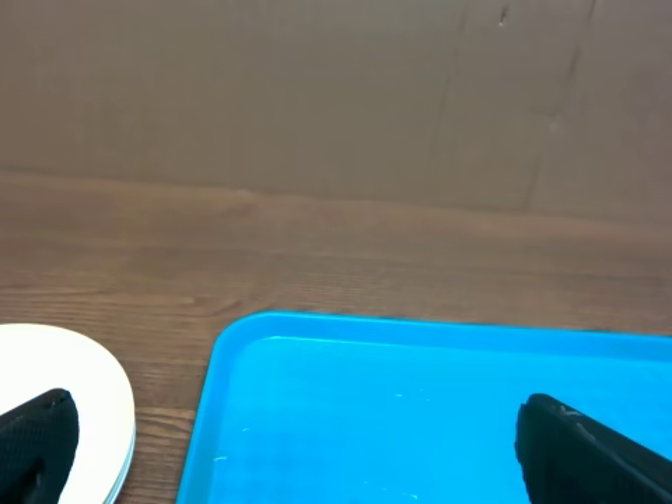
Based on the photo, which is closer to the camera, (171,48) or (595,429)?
(595,429)

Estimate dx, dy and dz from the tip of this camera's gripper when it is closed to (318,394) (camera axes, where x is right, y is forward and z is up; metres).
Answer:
(-0.004, 0.219, -0.064)

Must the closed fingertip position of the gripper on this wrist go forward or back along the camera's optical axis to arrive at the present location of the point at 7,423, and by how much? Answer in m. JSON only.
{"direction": "back", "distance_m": 0.025}

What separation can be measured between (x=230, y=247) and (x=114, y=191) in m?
0.20

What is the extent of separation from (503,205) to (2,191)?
652 millimetres

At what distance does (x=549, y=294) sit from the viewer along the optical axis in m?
0.47

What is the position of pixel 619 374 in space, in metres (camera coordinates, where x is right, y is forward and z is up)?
(0.222, 0.373, -0.096)

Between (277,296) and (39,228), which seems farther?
(39,228)

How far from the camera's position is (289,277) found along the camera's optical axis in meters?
0.44

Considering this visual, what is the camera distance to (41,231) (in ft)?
1.49

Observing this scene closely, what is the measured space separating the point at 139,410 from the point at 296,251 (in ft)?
0.79

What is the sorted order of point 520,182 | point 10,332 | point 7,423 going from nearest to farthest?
point 7,423 < point 10,332 < point 520,182

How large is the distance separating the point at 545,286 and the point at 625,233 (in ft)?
0.73

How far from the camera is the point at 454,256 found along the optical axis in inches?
20.10

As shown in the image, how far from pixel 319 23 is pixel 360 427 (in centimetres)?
44.4

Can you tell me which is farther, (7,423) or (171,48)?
(171,48)

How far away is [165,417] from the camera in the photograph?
0.28 metres

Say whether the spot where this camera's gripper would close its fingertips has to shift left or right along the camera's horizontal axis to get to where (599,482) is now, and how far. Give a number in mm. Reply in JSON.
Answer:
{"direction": "right", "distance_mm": 50}

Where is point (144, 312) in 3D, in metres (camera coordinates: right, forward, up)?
(-0.159, 0.365, -0.051)

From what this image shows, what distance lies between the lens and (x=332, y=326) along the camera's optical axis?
366 mm

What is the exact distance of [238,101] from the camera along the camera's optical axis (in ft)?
1.84

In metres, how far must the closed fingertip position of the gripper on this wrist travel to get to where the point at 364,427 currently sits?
0.22

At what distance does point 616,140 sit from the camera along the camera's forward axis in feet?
2.02

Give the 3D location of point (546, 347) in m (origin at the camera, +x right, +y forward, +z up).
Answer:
(0.172, 0.387, -0.079)

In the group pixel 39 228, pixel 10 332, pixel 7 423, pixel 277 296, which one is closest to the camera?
pixel 7 423

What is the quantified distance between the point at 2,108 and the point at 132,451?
526mm

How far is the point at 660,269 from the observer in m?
0.54
